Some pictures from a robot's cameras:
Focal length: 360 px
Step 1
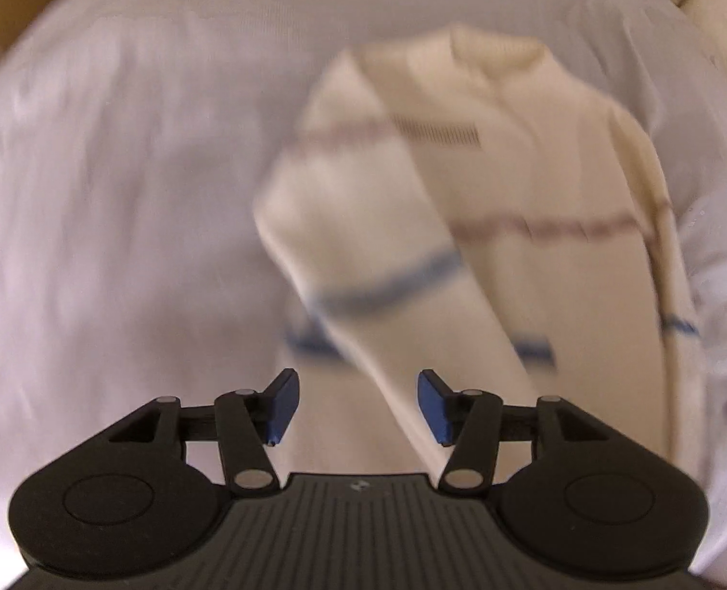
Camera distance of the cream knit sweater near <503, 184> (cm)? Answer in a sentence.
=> In camera coordinates, the cream knit sweater near <503, 184> has a depth of 30.2 centimeters.
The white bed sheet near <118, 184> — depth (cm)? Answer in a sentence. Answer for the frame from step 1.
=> The estimated depth of the white bed sheet near <118, 184> from the camera is 25.7 centimeters.
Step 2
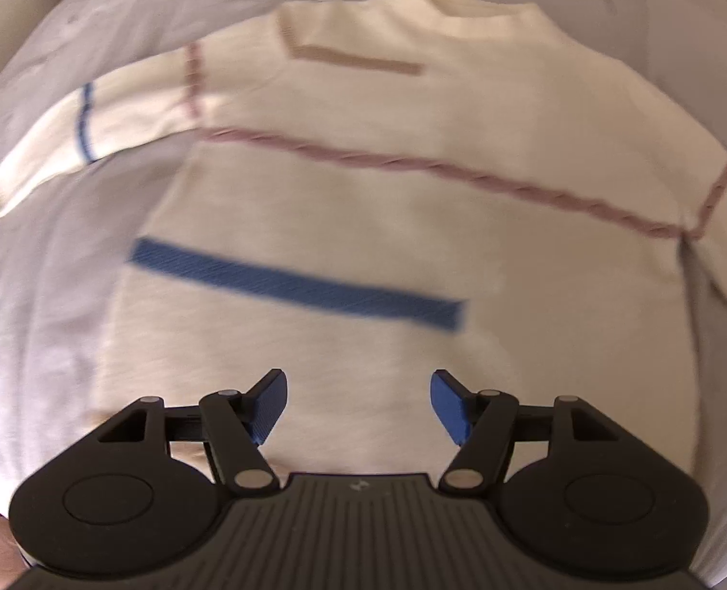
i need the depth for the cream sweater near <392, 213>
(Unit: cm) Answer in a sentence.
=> The image puts the cream sweater near <392, 213> at a depth of 23.7 centimeters.
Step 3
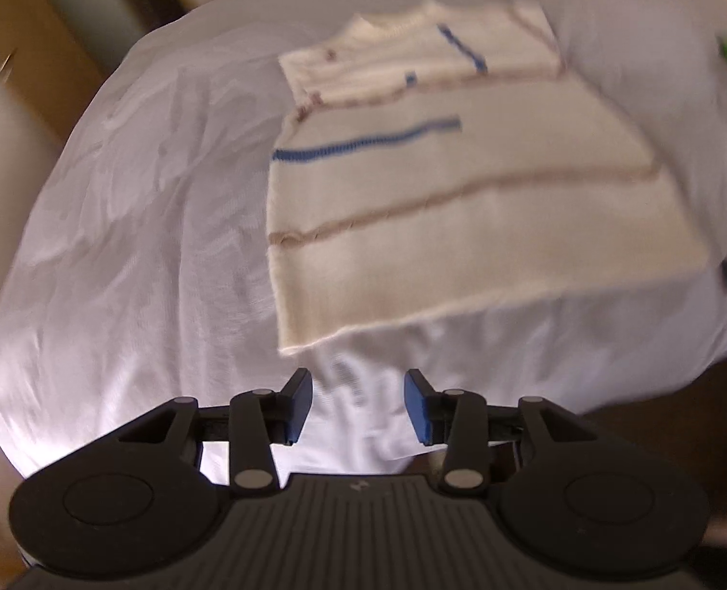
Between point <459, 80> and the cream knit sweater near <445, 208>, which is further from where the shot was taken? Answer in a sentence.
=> Between the cream knit sweater near <445, 208> and point <459, 80>, the greater distance from the camera belongs to point <459, 80>.
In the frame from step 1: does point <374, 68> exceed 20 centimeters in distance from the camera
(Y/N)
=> Y
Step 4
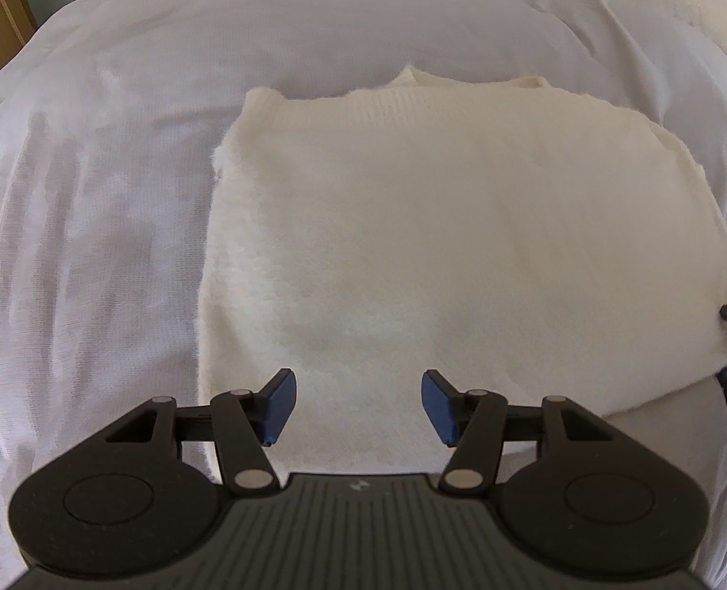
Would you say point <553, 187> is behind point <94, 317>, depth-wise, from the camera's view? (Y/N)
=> Y
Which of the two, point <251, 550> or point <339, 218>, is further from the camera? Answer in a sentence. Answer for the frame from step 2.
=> Between point <251, 550> and point <339, 218>, the one lying at greater depth is point <339, 218>.
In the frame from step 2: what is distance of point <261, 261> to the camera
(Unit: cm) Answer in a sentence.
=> By my estimate, point <261, 261> is 21.9 centimeters from the camera.
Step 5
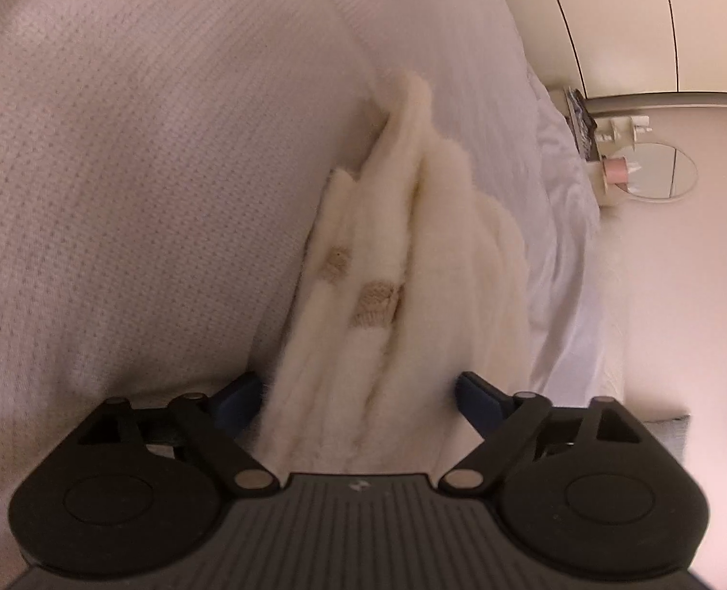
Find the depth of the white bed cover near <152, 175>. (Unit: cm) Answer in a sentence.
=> The depth at the white bed cover near <152, 175> is 7.6 centimeters.
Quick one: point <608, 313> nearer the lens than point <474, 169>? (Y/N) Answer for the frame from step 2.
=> Y
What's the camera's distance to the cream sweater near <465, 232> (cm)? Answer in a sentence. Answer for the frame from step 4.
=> Measured from the camera, the cream sweater near <465, 232> is 22.9 centimeters away.
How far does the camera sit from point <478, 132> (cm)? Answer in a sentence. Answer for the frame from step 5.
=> The depth at point <478, 132> is 26.9 centimeters.
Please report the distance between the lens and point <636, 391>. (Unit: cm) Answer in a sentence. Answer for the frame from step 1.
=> The estimated depth of point <636, 391> from the camera is 25.0 centimeters.
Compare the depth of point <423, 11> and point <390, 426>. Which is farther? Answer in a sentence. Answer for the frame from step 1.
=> Looking at point <423, 11> and point <390, 426>, the one further back is point <423, 11>.
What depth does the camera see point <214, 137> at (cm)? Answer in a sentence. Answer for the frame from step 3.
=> The image puts point <214, 137> at a depth of 47.1 centimeters.
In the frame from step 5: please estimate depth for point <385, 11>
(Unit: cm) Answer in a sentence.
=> Along the camera's viewing axis, point <385, 11> is 15.1 centimeters out.
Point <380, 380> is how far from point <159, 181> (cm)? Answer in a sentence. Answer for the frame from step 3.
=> In the real scene, point <159, 181> and point <380, 380> are separated by 44.3 centimeters, point to point.
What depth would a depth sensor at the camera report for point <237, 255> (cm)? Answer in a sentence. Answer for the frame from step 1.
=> The camera's distance to point <237, 255> comes out to 25.6 centimeters.
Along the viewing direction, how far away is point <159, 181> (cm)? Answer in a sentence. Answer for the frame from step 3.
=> Measured from the camera, point <159, 181> is 46.5 centimeters away.
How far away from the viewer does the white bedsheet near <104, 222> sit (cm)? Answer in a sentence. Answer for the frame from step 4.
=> The white bedsheet near <104, 222> has a depth from the camera of 21.7 centimeters.
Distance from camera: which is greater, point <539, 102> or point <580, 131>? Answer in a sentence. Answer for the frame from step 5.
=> Of point <539, 102> and point <580, 131>, the one with the larger depth is point <580, 131>.
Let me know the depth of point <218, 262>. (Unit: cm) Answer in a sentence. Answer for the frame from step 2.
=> The estimated depth of point <218, 262> from the camera is 21.5 centimeters.
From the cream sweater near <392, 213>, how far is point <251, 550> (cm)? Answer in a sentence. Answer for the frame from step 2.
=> The Euclidean distance from the cream sweater near <392, 213> to point <251, 550> measures 21.9 centimeters.
